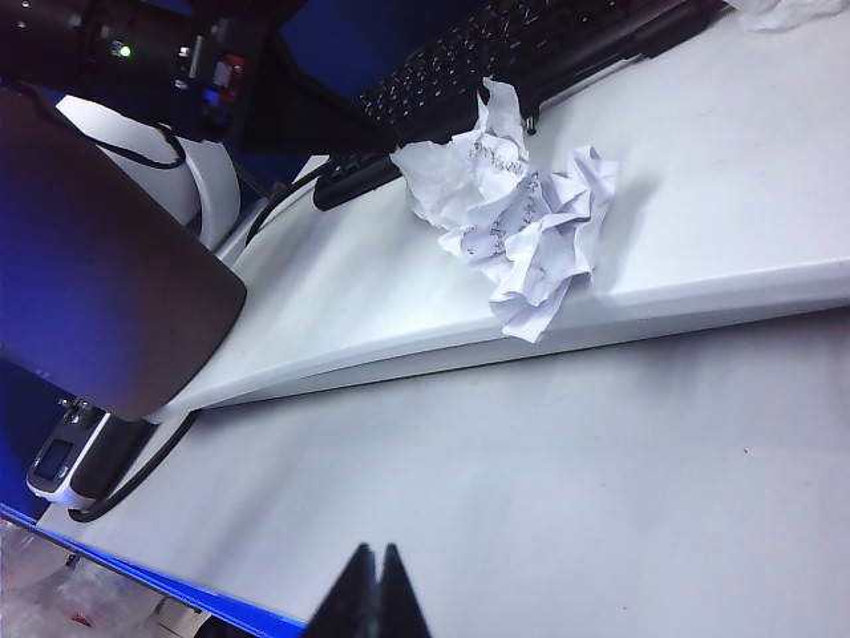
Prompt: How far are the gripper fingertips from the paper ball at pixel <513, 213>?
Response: 7.3 in away.

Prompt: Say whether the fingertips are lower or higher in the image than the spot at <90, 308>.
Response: In the image, the fingertips appear lower than the spot at <90, 308>.

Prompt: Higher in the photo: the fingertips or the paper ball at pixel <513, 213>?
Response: In the photo, the paper ball at pixel <513, 213> appears higher than the fingertips.

